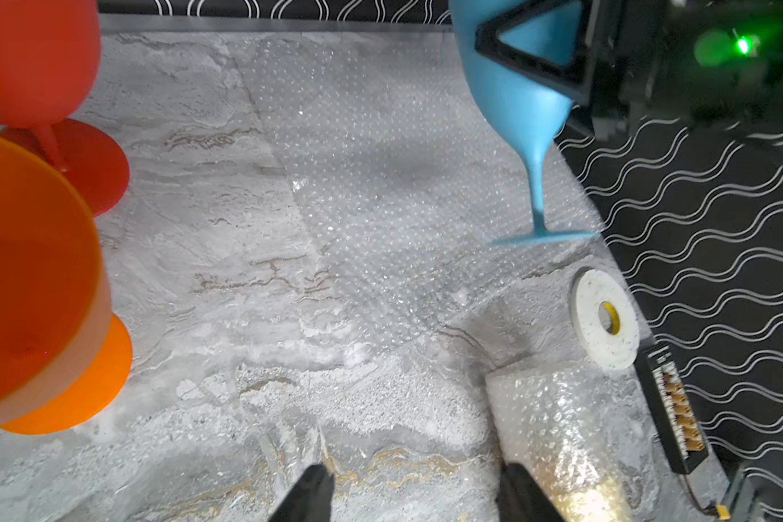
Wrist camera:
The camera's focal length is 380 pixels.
The connector board seen at (x=676, y=418) wider than 2 centimetres? Write 1 for yes and 0 for no.
Answer:
1
Imagine sliding the connector board seen at (x=676, y=418) to where the tape roll seen at (x=605, y=320) is: how far left/right, up/down and forward/back does it go, by the camera's axes? Measure in cm. Round it.
Answer:
9 centimetres left; 12 centimetres up; 1 centimetre forward
